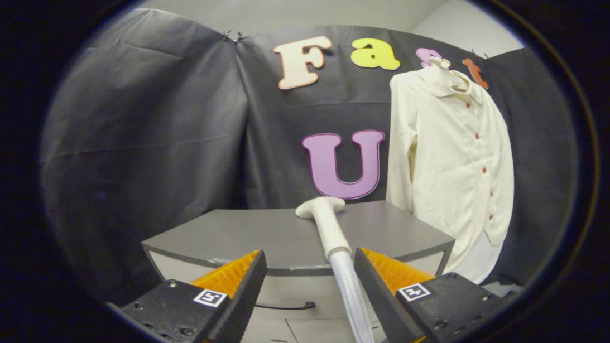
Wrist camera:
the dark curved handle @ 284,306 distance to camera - 189 mm
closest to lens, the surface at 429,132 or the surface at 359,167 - the surface at 429,132
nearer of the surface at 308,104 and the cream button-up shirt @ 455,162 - the cream button-up shirt @ 455,162
